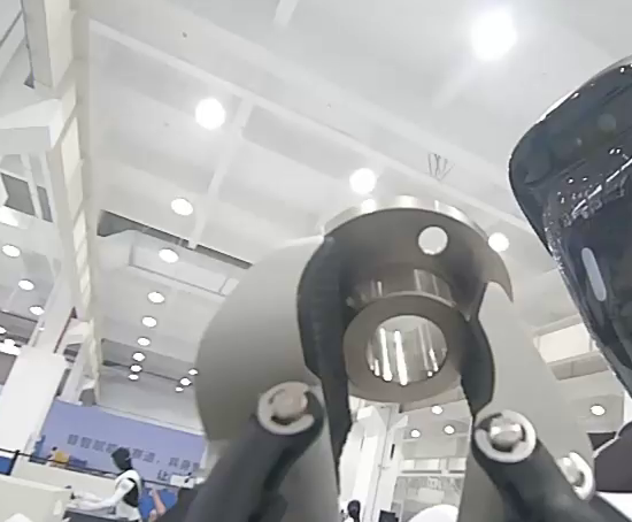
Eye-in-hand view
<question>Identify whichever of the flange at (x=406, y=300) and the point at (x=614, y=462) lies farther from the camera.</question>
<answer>My answer is the point at (x=614, y=462).</answer>
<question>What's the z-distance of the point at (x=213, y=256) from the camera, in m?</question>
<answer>I'd say 8.767 m.</answer>
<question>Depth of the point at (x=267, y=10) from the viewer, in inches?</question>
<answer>Roughly 213.7 in.</answer>
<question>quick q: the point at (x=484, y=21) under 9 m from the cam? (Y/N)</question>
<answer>Y</answer>
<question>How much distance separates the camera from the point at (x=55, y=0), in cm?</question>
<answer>About 529.2 cm from the camera.</answer>
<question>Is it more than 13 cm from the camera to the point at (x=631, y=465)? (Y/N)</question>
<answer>Y</answer>
